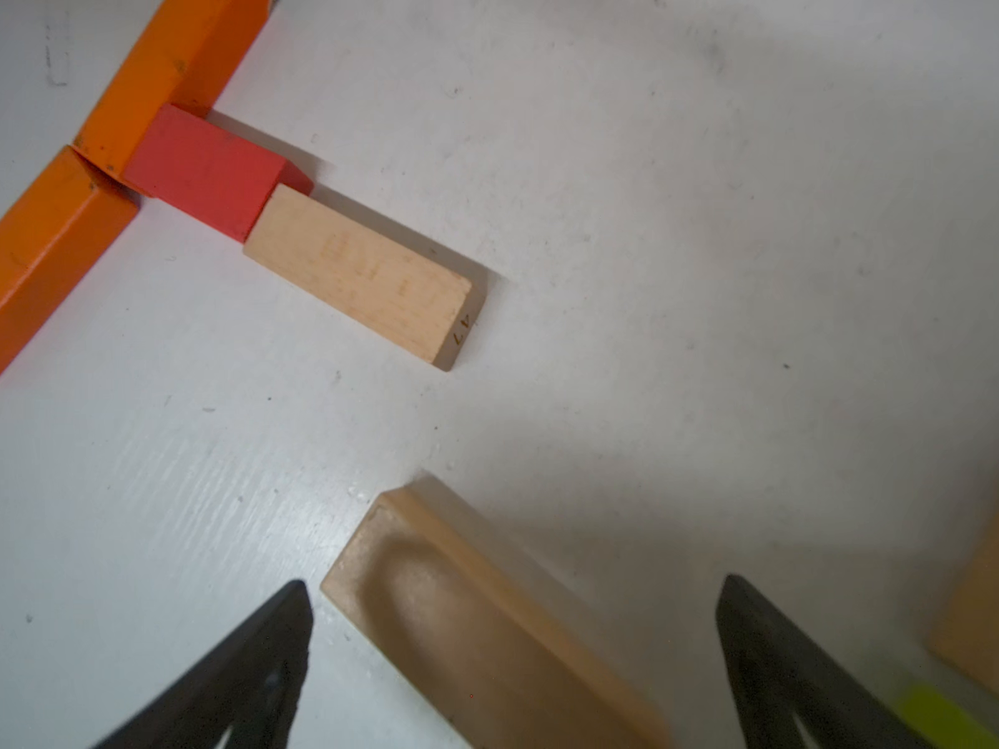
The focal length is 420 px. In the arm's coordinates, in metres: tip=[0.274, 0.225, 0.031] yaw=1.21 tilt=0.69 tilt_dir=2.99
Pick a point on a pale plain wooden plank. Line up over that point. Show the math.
Pale plain wooden plank: pixel (466, 623)
Where the gripper would land: (511, 593)
Offset right in the picture ≈ -0.011 m
Offset up in the picture ≈ -0.006 m
Picture right, in the arm's axes = (cos(yaw), sin(yaw)) = (cos(1.21), sin(1.21)) = (0.353, 0.936)
Picture up, in the arm's axes = (-sin(yaw), cos(yaw)) = (-0.936, 0.353)
Move = offset right × picture right + offset up × picture up = -0.011 × (0.353, 0.936) + (-0.006) × (-0.936, 0.353) = (0.002, -0.012) m
Target = tip + move = (0.274, 0.225) + (0.002, -0.012) = (0.276, 0.213) m
Distance to move = √(0.002² + (-0.012)²) = 0.012 m
Lined up before moving (within 0.02 m)? 0.012 < 0.02, so yes
